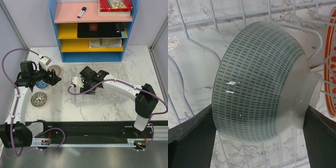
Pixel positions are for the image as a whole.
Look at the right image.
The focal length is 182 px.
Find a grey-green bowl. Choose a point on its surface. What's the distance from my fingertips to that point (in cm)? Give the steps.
Where the fingertips would meet: pixel (259, 109), depth ≈ 14.9 cm
Grey-green bowl: pixel (258, 83), depth ≈ 11.9 cm
Forward = object depth - fingertip depth = 11.9 - 14.9 = -3.0 cm
Right of the fingertips ≈ 0.0 cm
Down from the fingertips ≈ -2.1 cm
Total distance = √(forward² + right² + down²) = √((-3.0)² + 0.0² + (-2.1)²) = 3.7 cm
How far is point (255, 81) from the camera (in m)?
0.12
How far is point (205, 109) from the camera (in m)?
0.13
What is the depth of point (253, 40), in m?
0.13
